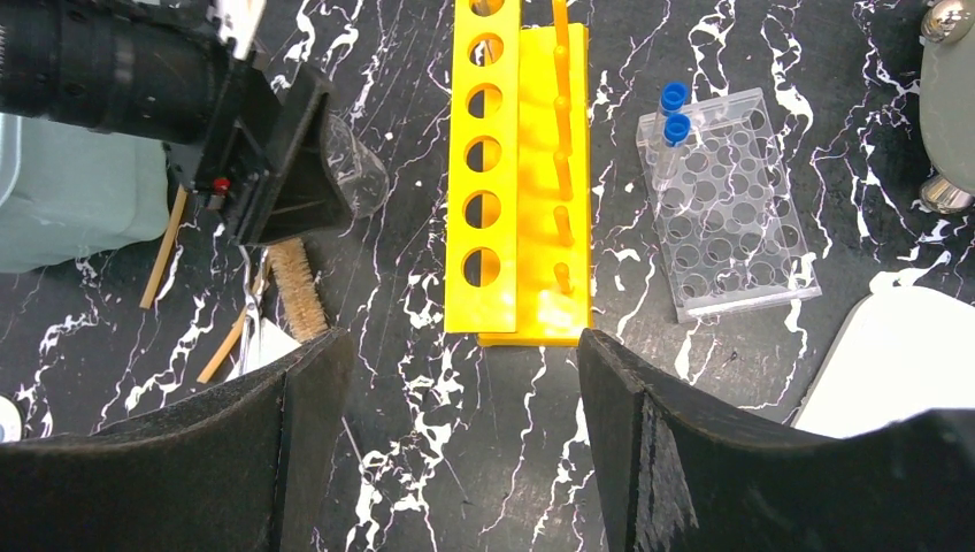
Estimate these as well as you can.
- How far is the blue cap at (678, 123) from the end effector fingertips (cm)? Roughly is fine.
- approximately 19 centimeters
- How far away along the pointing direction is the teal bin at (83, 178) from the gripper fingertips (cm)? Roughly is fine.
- approximately 19 centimeters
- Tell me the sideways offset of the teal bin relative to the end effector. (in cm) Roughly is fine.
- left by 27 centimeters
